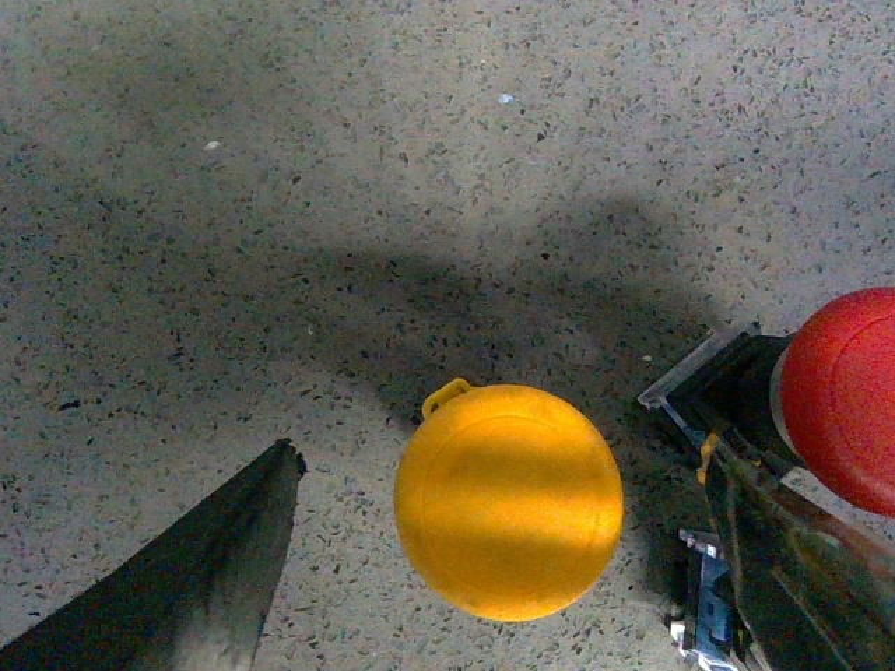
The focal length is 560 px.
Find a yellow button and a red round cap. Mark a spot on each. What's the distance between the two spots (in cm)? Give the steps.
Yellow button: pixel (508, 488), depth ≈ 8.9 cm
Red round cap: pixel (836, 380), depth ≈ 9.0 cm
Offset across the image ≈ 5.6 cm
Depth offset = 9.0 - 8.9 = 0.1 cm
Straight-line distance = sqrt(offset across the image^2 + depth offset^2) = sqrt(5.6^2 + 0.1^2) = 5.6 cm
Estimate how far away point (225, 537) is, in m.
0.073
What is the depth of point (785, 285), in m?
0.172
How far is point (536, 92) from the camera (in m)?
0.185
